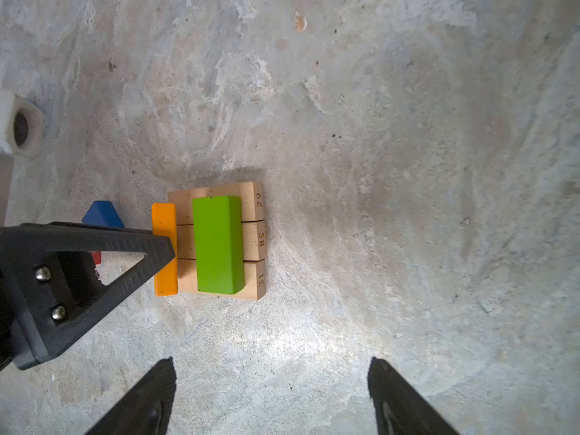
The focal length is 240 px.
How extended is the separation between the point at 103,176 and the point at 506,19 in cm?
30.4

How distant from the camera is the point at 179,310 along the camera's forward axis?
204 mm

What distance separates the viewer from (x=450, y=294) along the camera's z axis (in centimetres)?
14.3

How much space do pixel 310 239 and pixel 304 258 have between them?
0.52 inches

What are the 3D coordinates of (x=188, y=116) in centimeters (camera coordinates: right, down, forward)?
(-8.2, -7.4, 19.3)

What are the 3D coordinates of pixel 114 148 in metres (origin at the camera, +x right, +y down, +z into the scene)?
(-0.165, -0.060, 0.220)

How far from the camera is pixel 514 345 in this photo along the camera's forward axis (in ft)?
0.442

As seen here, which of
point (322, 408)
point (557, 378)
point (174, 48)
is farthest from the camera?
point (174, 48)

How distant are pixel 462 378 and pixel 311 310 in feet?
0.298

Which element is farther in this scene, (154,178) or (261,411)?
(154,178)

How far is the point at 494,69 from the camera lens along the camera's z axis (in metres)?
0.135

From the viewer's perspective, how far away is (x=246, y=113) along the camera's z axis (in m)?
0.178

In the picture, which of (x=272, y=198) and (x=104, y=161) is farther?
(x=104, y=161)

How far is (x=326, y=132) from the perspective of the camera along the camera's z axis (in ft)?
0.528

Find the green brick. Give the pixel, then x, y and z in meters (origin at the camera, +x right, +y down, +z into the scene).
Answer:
[218, 245], at (-0.047, 0.018, 0.155)

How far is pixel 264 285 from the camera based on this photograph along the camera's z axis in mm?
175

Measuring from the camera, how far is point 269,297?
0.582 feet

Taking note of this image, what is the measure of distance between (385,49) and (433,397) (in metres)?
0.191

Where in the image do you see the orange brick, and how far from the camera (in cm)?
(165, 218), 15.6 cm

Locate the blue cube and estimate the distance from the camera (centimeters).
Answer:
[102, 214], 21.0 centimeters
